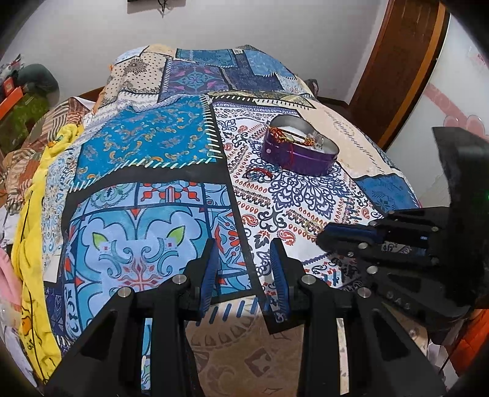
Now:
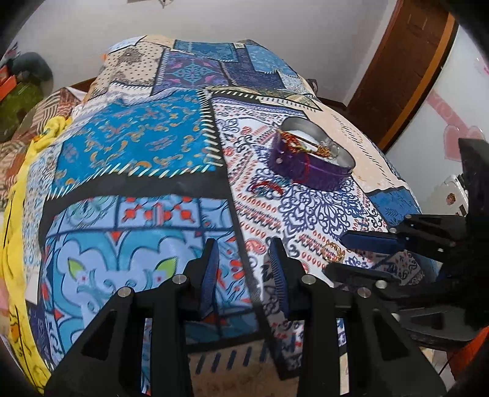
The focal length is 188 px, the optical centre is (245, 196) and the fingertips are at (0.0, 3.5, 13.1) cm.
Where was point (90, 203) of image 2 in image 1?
[113, 189]
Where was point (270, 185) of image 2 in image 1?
[262, 171]
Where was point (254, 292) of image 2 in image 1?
[248, 256]
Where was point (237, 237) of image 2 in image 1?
[234, 213]
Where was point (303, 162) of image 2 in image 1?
[288, 150]
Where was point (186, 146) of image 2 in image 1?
[192, 144]
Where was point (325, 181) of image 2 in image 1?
[310, 166]
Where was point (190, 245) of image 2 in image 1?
[195, 218]
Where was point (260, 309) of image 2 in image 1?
[253, 271]
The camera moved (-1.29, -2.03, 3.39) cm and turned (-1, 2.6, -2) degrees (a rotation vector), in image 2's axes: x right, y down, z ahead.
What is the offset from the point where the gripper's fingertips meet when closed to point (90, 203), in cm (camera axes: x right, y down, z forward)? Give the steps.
Same point in image 1: (113, 189)
Lens distortion: too large to triangulate
Estimated depth: about 11.5 cm
Right of the camera: about -12.7 cm
Down from the camera: about 0.6 cm
From the fingertips = (right, down, depth) - fingertips = (-12.7, 0.6, 11.5) - (0.0, 3.5, 13.1) = (-12.7, -2.9, -1.6) cm
Between the fingers? no
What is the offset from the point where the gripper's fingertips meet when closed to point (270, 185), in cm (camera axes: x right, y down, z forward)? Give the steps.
Same point in image 1: (262, 171)
Lens distortion: small
With the camera's turn undone = (262, 171) rotated by (1, -2.6, 2) degrees = (254, 168)
Shift in y = 168 - 185 = -17 px
Pixels from centre = 168 - 196 = -28 px
Depth = (focal length * move down - pixels from centre * move ahead) / shift = (188 * (-2.03) - (-28) * 3.39) / (-17) = (-381.64 - (-94.92)) / (-17) = -286.72 / (-17) = 16.9 cm
Right of the camera = (x - centre x) * depth / focal length = (270 - 245) * 16.9 / 188 = 2.2 cm
Down from the camera = (y - centre y) * depth / focal length = (185 - 196) * 16.9 / 188 = -1.0 cm
From the fingertips = (right, down, depth) - fingertips = (2.2, -1.0, 16.9) - (0.0, 3.5, 13.1) = (2.2, -4.5, 3.8) cm
Between the fingers? no
